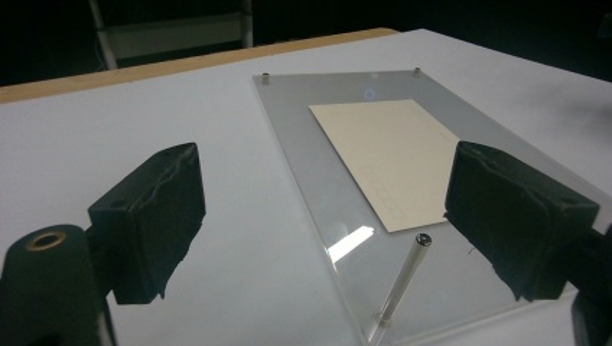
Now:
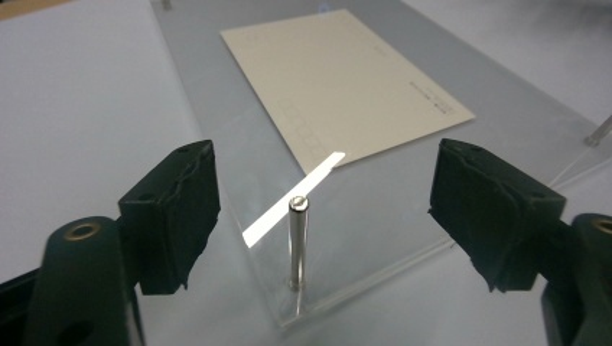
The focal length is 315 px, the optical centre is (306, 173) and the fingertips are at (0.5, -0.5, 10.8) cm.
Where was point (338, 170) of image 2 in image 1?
[416, 230]
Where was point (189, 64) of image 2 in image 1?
[285, 129]
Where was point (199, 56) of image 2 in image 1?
[293, 124]
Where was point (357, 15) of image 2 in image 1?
[422, 104]
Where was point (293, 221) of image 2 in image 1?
[414, 253]
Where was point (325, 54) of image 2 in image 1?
[397, 133]
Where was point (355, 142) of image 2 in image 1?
[429, 209]
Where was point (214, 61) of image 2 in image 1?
[305, 129]
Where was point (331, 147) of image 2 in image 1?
[407, 210]
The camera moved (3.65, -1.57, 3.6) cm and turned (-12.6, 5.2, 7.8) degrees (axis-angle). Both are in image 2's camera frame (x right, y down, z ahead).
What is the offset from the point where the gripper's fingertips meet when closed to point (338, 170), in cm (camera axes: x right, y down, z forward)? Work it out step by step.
In image 1: (416, 230)
Lens distortion: small
Without the rotation = (416, 230) rotated by (12.6, -5.2, -7.8) degrees = (386, 147)
Shift in x = 386 - 338 = 48 px
Pixels from centre = 386 - 306 = 80 px
Depth = (focal length × move right - pixels from centre × move ahead) / shift = (315 × 3.65 - 80 × 3.6) / 48 = (1149.75 - 288) / 48 = 861.75 / 48 = 18.0 cm
Right of the camera = (x - centre x) × depth / focal length = (338 - 306) × 18.0 / 315 = 1.8 cm
Down from the camera = (y - centre y) × depth / focal length = (170 - 173) × 18.0 / 315 = -0.2 cm
From the fingertips = (right, down, depth) - fingertips = (1.8, -0.2, 18.0) - (0.5, -0.5, 10.8) = (1.3, 0.3, 7.2) cm
Would closing now pinch that exact spot? no
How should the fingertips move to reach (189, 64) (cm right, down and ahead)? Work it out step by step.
In image 1: (285, 129)
Lens distortion: small
Without the rotation = (285, 129) rotated by (12.6, -5.2, -7.8) degrees = (243, 60)
Shift in x = 243 - 189 = 54 px
Pixels from centre = 243 - 306 = -63 px
Depth = (focal length × move right - pixels from centre × move ahead) / shift = (315 × 3.65 - (-63) × 3.6) / 54 = (1149.75 - (-226.8)) / 54 = 1376.55 / 54 = 25.5 cm
Right of the camera = (x - centre x) × depth / focal length = (189 - 306) × 25.5 / 315 = -9.5 cm
Down from the camera = (y - centre y) × depth / focal length = (64 - 173) × 25.5 / 315 = -8.8 cm
From the fingertips = (right, down, depth) - fingertips = (-9.5, -8.8, 25.5) - (0.5, -0.5, 10.8) = (-10.0, -8.3, 14.7) cm
Would closing now pinch that exact spot? no
